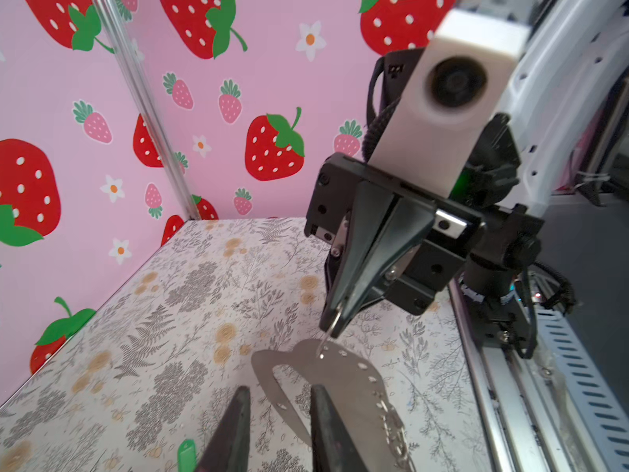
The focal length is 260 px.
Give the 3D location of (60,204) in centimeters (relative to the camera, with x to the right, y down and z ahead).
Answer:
(-54.3, -6.5, 50.2)

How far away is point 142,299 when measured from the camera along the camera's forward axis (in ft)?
1.803

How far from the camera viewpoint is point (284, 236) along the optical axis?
0.677m

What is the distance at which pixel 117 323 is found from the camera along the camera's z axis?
498 mm

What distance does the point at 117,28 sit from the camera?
621mm

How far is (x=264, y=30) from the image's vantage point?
23.17 inches

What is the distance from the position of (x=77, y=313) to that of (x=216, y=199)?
46.9cm

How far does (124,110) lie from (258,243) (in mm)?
491

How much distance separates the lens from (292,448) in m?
0.304

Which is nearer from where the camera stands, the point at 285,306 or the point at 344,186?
the point at 344,186

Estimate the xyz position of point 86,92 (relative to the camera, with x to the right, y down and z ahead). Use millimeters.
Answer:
(-531, -313, 565)

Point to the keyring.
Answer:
[322, 343]

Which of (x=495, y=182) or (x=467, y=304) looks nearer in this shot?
(x=495, y=182)

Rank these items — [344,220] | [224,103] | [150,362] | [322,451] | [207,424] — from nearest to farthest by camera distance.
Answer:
[322,451] → [344,220] → [207,424] → [150,362] → [224,103]

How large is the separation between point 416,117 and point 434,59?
0.023 meters

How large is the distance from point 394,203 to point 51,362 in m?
0.658

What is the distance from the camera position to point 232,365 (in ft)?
1.309

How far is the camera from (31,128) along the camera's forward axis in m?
0.460
